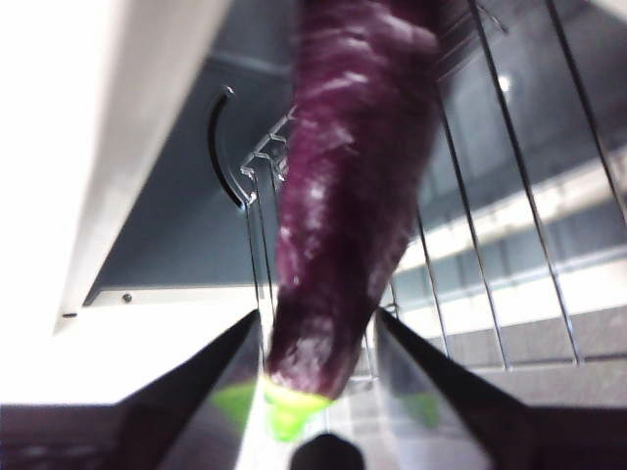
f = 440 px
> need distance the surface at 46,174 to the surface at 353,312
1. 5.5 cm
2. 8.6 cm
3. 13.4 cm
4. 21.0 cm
2
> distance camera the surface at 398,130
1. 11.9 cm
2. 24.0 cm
1
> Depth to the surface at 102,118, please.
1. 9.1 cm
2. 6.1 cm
1
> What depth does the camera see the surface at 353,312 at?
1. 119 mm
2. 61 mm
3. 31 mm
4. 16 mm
1
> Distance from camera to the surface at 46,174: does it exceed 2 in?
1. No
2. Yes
2
